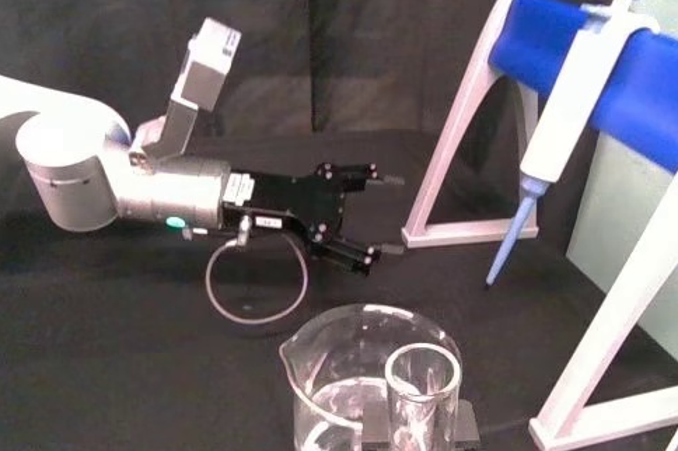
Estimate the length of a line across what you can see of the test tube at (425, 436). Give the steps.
Real size ≈ 1.6 cm
Opposite edges: (390, 436), (453, 436)
Apparent size = 453 - 390 = 63 px
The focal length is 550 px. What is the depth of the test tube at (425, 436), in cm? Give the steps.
Distance = focal length · real size / apparent size = 550 · 1.6 / 63 = 14.0 cm
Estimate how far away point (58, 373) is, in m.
0.423
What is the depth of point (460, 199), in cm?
72.8
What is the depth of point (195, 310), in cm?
49.7
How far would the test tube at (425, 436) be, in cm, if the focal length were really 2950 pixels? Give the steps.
Distance = focal length · real size / apparent size = 2950 · 1.6 / 63 = 74.9 cm
